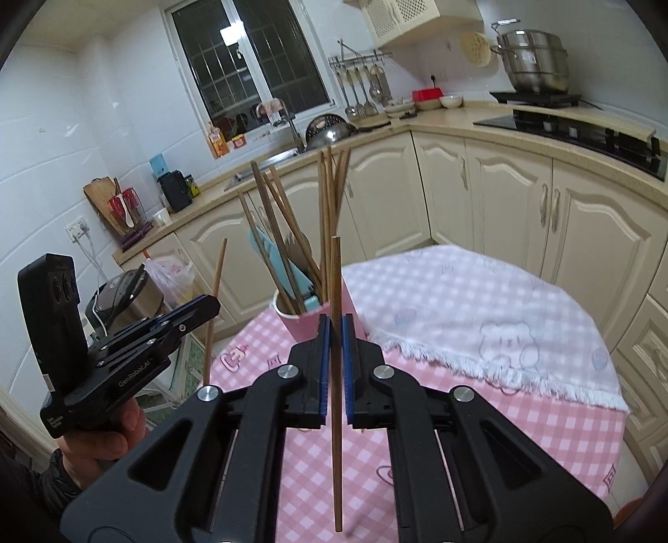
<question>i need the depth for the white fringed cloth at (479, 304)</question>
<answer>~30.0 centimetres</answer>
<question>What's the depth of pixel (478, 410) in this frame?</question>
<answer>~5.7 centimetres</answer>
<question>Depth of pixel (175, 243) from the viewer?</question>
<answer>~111.8 centimetres</answer>
